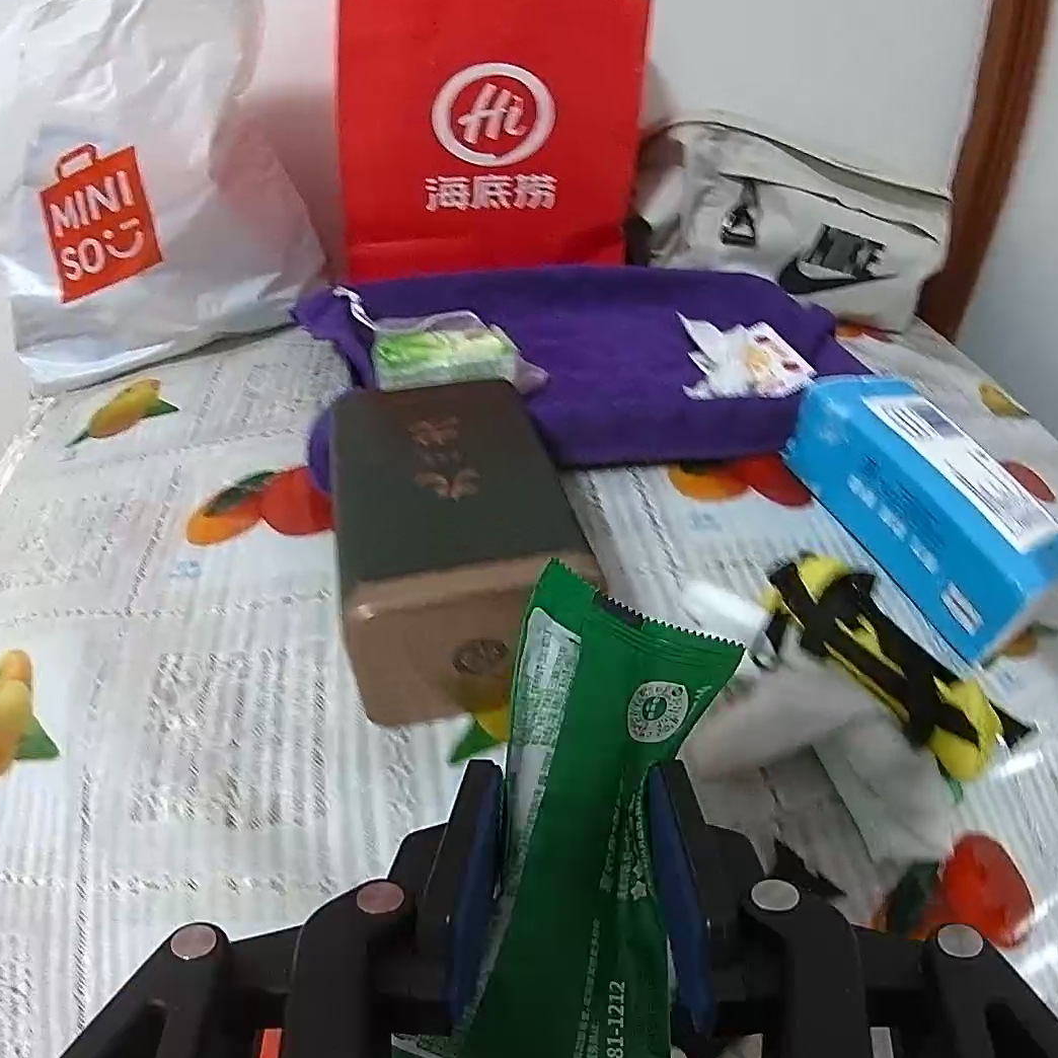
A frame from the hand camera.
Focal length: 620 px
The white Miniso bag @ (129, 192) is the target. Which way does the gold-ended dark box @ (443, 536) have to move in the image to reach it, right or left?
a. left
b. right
a
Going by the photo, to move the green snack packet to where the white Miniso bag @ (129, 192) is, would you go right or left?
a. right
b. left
b
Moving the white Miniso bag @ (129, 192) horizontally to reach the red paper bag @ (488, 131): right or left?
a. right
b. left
a
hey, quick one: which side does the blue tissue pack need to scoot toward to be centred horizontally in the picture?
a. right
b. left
b
